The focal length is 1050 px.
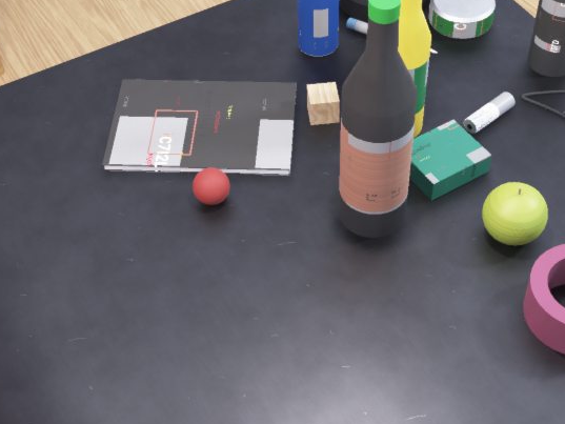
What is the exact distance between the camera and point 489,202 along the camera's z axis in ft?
3.73

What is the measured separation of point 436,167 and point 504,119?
0.480ft

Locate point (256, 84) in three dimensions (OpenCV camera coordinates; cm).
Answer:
(-3.3, -16.2, 133.2)

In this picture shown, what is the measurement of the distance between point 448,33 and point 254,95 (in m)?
0.28

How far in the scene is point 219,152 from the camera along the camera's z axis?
125.6cm

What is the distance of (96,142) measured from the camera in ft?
4.22

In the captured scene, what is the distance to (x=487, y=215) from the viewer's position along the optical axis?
3.734 feet

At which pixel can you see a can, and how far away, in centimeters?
(462, 11), 137.7 centimeters

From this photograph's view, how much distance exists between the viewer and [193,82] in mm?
1338

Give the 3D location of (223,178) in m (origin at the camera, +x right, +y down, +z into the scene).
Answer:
(-0.067, -0.038, 1.191)

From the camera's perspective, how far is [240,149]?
125.7 cm

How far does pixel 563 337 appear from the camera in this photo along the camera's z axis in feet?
3.45

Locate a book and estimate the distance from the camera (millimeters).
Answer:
(202, 127), 1283 millimeters

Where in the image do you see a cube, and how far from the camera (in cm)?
(323,103), 127.0 cm

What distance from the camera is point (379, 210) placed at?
114.1 cm

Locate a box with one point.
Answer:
(446, 160)

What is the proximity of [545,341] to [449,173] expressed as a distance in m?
0.23

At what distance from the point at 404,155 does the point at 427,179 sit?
0.365 ft
